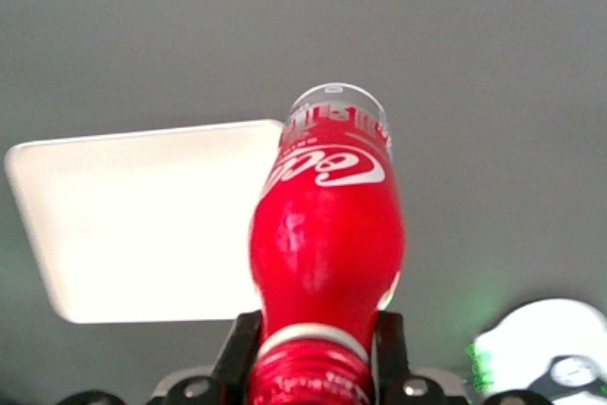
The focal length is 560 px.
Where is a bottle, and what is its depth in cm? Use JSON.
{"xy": [327, 224], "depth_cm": 14.4}
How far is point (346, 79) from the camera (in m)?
0.619
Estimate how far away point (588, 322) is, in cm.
67.7
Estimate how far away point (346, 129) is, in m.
0.191
